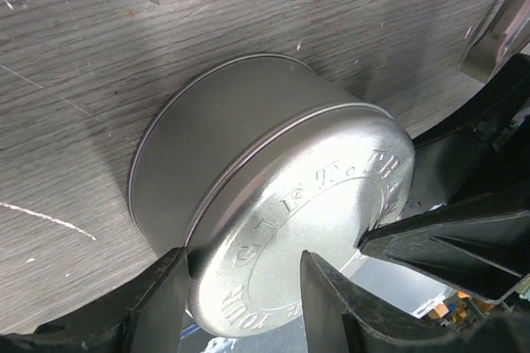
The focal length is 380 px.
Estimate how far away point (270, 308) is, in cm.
19.5
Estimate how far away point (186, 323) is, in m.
0.30
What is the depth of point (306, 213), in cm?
16.0
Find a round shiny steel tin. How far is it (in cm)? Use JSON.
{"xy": [262, 166], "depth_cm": 13.7}
